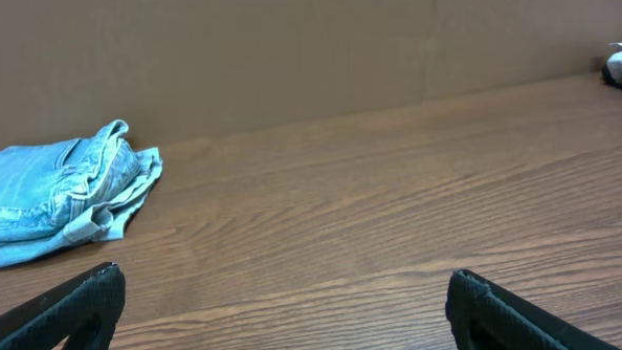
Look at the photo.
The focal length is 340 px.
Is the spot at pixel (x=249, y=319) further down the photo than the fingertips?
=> yes
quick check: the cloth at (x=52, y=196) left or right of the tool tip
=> left
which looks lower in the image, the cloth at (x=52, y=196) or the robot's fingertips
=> the robot's fingertips
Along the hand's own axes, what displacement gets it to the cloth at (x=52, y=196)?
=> 28.7 cm to the left / 14.6 cm down / 27.9 cm forward
